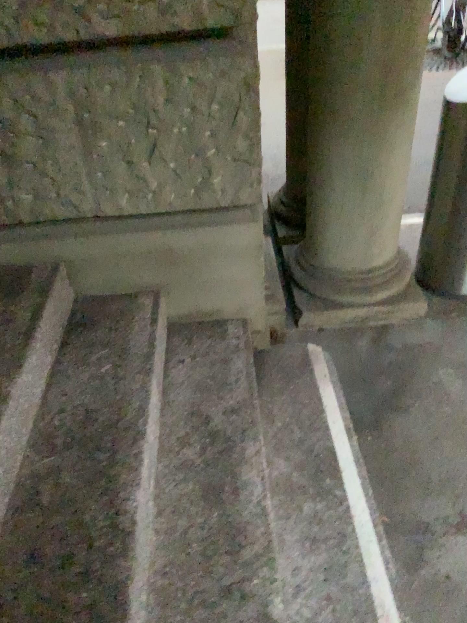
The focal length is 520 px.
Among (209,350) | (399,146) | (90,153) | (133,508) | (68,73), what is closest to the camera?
(133,508)

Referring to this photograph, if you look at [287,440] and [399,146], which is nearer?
[287,440]

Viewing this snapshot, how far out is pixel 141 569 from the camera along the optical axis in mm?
1090

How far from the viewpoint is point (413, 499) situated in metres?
1.65

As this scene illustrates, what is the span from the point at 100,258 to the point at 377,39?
119 centimetres

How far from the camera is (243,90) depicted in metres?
1.44

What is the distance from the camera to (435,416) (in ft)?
6.20

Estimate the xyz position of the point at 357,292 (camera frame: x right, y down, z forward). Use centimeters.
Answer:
(56, -6, 232)

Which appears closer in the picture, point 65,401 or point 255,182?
point 65,401

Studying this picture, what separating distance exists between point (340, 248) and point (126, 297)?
3.15ft

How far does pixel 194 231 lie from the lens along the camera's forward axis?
68.4 inches

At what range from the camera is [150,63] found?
140 cm

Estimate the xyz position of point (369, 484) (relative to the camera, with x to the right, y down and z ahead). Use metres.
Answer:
(0.45, 0.59, 1.68)

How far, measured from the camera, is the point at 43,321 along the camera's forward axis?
1549 millimetres

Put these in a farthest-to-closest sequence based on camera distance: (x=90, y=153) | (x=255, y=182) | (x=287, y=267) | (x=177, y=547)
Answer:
(x=287, y=267), (x=255, y=182), (x=90, y=153), (x=177, y=547)

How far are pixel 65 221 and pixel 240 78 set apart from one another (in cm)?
72

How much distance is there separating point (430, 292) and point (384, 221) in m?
0.49

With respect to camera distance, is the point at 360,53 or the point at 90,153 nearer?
the point at 90,153

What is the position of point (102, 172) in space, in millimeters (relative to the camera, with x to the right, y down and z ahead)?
(-398, -403, 1572)

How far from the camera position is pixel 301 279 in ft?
7.80

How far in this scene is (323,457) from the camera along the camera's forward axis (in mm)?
1629

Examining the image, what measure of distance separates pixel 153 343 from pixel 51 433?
1.44 feet

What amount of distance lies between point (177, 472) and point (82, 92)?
1088 mm
